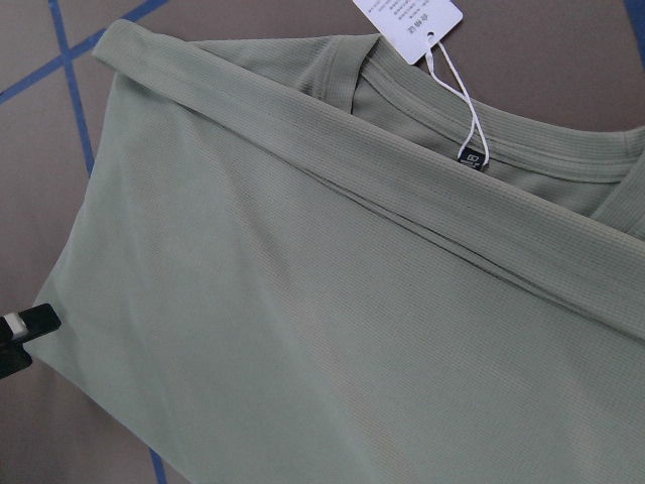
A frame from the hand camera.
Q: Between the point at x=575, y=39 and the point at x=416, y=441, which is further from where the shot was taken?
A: The point at x=416, y=441.
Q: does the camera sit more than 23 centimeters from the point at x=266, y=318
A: Yes.
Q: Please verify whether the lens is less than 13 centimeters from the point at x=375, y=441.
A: No.
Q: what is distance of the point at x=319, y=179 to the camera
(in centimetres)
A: 30.9 centimeters.
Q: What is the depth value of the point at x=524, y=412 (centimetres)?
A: 26.7 centimeters.
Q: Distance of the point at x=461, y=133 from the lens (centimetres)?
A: 27.5 centimeters.
